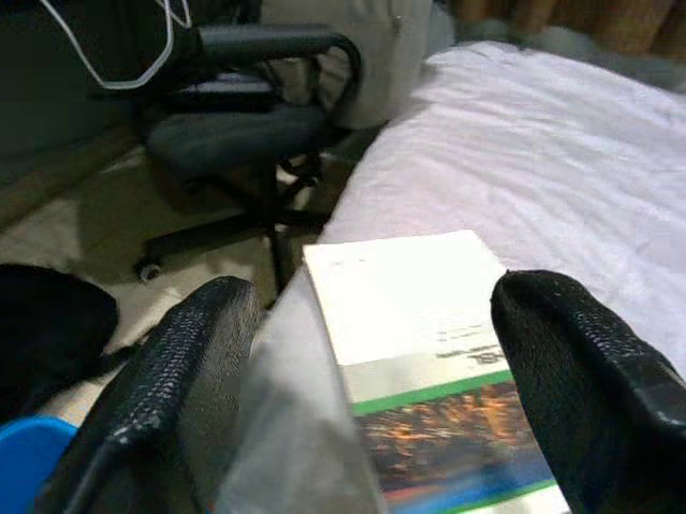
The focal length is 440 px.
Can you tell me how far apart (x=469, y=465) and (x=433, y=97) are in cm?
68.2

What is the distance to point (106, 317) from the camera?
35.32 inches

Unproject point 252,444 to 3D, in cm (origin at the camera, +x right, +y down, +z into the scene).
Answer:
(-8.6, 17.9, 41.5)

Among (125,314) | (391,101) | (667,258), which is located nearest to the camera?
(667,258)

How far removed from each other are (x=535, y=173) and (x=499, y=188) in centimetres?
8.5

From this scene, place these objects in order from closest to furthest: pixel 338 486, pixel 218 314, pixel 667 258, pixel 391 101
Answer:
pixel 218 314
pixel 338 486
pixel 667 258
pixel 391 101

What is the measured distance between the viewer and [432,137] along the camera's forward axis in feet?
2.279

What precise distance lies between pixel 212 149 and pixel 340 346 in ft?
1.751

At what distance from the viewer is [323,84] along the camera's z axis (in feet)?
2.682

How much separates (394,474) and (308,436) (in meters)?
0.081

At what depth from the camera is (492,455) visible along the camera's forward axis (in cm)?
32.2

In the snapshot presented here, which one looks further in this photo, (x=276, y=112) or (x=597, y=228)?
(x=276, y=112)

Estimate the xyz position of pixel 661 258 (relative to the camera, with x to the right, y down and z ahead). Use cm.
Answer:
(38.3, 0.1, 51.7)

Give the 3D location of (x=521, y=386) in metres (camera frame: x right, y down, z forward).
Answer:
(0.038, 0.027, 0.092)

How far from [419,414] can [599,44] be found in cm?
96.5

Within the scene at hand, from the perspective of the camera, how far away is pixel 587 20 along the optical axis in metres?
0.944

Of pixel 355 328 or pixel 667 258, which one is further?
pixel 667 258

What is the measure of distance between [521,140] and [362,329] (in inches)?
19.49

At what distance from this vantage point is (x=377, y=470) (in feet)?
1.022

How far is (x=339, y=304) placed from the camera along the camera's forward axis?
1.362 ft

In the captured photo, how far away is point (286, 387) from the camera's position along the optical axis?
37.3 centimetres

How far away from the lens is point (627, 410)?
0.190ft

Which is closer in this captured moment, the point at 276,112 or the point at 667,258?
the point at 667,258
